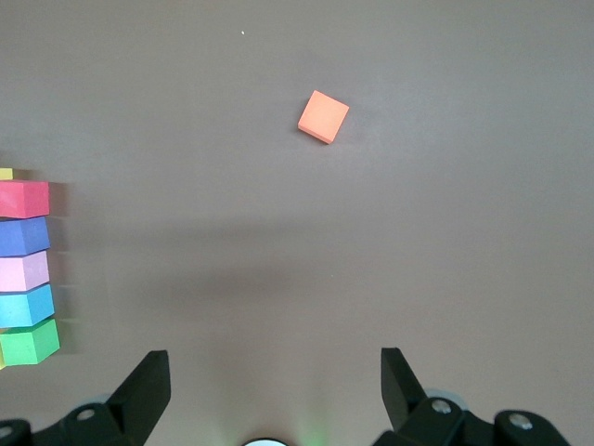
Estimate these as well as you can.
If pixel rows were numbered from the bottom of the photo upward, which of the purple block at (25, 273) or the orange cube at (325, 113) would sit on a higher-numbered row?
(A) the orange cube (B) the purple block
(A)
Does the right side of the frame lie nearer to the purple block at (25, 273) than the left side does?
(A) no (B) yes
(A)
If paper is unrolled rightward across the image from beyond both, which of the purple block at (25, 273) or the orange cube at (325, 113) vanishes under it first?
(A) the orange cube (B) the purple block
(B)
